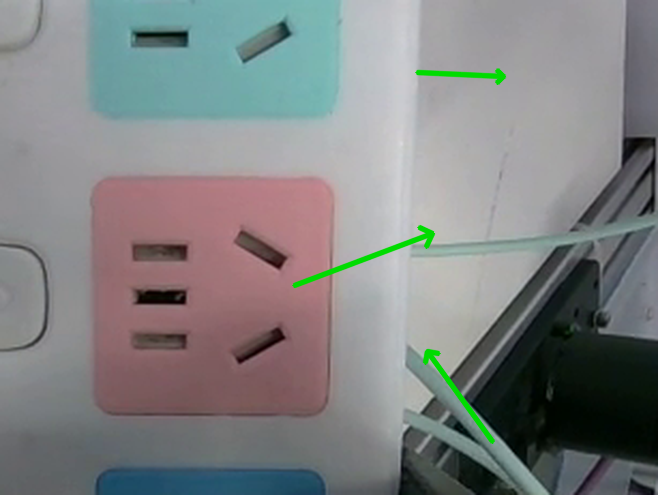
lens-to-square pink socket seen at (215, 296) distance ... 11.4 centimetres.
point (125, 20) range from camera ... 11.2 centimetres.
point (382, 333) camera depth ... 11.8 centimetres.
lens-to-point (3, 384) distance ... 11.1 centimetres.
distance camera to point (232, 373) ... 11.5 centimetres.
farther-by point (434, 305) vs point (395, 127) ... 23.1 centimetres.
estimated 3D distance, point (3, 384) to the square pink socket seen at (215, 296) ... 3.2 centimetres.
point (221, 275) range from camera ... 11.4 centimetres.
